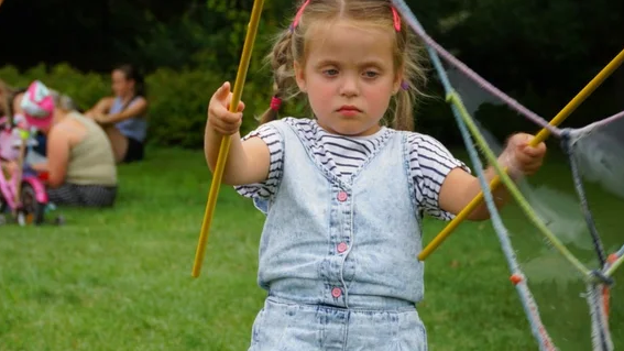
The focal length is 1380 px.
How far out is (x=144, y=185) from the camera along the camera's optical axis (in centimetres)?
1280

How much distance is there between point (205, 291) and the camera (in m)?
7.08

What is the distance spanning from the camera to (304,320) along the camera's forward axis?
2.63m

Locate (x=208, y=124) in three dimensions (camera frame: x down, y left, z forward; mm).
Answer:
(-94, 192, 2566)

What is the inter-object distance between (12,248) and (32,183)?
4.80 feet

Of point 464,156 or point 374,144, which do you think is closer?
point 374,144

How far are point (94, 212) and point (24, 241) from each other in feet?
5.70

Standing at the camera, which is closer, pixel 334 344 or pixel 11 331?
pixel 334 344

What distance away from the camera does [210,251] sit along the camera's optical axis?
8.52 m

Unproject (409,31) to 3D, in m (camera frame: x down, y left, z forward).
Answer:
(-0.29, -0.20, 2.85)

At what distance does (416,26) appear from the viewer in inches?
93.1

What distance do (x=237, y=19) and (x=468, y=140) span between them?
1444cm

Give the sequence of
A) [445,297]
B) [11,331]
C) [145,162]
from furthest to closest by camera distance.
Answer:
[145,162]
[445,297]
[11,331]

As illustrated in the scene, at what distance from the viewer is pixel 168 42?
24123 mm

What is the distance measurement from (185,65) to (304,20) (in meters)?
19.8

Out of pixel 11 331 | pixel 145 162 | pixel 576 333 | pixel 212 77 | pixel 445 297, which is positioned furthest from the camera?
pixel 212 77

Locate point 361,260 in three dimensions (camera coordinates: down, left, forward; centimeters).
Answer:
(16, -9, 265)

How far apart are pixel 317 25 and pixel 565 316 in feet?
2.36

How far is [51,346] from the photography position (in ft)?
18.9

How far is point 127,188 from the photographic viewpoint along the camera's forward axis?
12.5 metres

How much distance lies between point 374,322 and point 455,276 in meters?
5.23

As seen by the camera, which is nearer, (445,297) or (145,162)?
(445,297)

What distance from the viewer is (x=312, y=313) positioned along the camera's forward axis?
2.64m
